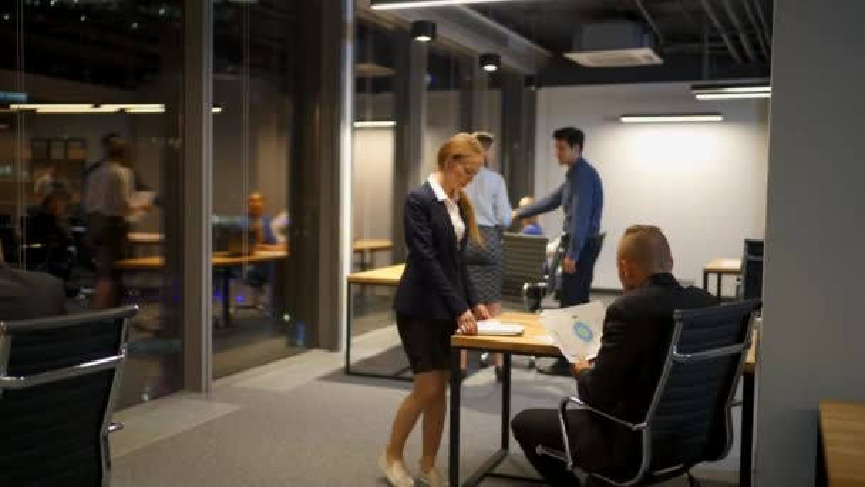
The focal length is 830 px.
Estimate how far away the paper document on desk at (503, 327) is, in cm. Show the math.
Opposite edges: (477, 327), (524, 328)
Physical size ≈ 19.0 cm
Apparent size = √((524 - 477)² + (328 - 327)²) = 47 px
Depth = focal length × physical size / apparent size = 830 × 19.0 / 47 = 335.5 cm
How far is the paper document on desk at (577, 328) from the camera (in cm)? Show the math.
Opposite edges: (540, 314), (605, 314)
Physical size ≈ 24.0 cm
Apparent size = 605 - 540 = 65 px
Depth = focal length × physical size / apparent size = 830 × 24.0 / 65 = 306.5 cm
